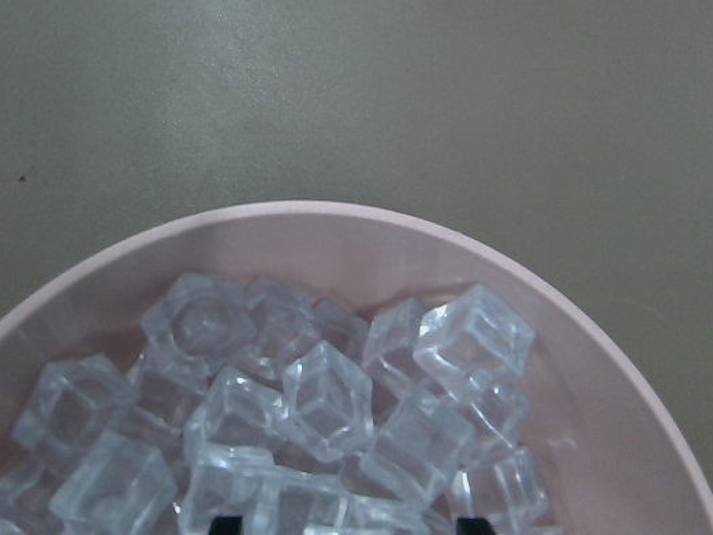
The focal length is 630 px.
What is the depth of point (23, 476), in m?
0.161
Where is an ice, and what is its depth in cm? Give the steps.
Pixel: (474, 343)
Edges: (437, 381), (510, 308)
Size in pixels = √((510 - 437)² + (381 - 308)²) = 103 px
Actual size ≈ 2.9 cm
Distance = focal length × actual size / size in pixels = 630 × 2.9 / 103 = 17.7 cm
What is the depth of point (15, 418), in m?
0.160
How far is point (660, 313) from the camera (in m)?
0.279
